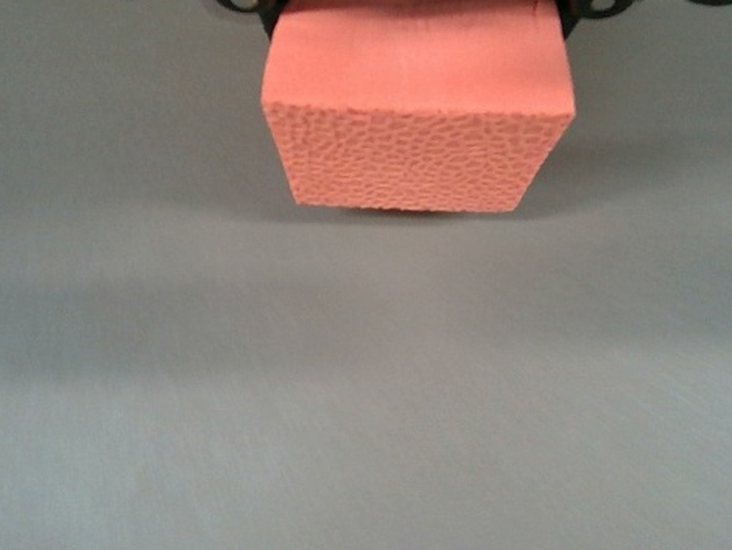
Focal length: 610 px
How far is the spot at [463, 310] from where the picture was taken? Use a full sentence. Looking through the camera, the spot at [463, 310] is about 18 centimeters away.
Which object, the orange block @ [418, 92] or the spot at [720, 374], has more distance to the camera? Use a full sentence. From the camera's viewpoint, the farther of the orange block @ [418, 92] and the spot at [720, 374] is the spot at [720, 374].
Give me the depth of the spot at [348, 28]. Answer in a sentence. The camera's distance to the spot at [348, 28] comes out to 12 centimeters.
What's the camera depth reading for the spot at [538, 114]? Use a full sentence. Measured from the camera, the spot at [538, 114] is 11 centimeters away.
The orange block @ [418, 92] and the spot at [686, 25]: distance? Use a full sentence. The distance of the orange block @ [418, 92] from the spot at [686, 25] is about 13 centimeters.
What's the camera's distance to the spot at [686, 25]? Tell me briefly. The scene depth at the spot at [686, 25] is 19 centimeters.
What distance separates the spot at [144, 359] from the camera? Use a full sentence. From where the picture was taken, the spot at [144, 359] is about 19 centimeters away.
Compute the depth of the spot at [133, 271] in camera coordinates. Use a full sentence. The spot at [133, 271] has a depth from the camera of 19 centimeters.
